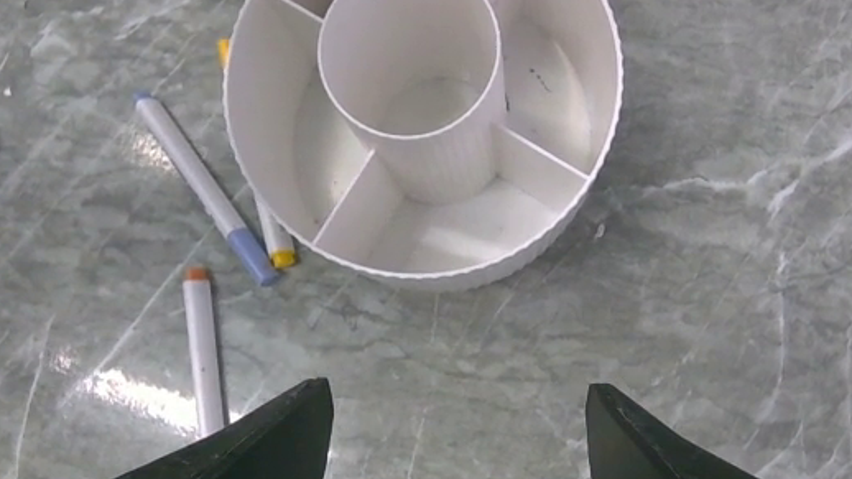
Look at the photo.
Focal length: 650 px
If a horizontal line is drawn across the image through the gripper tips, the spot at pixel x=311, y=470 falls below it.
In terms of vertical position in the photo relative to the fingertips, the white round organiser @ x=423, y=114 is further up.
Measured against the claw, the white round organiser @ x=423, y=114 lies left.
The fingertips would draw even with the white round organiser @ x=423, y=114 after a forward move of 19.1 cm.
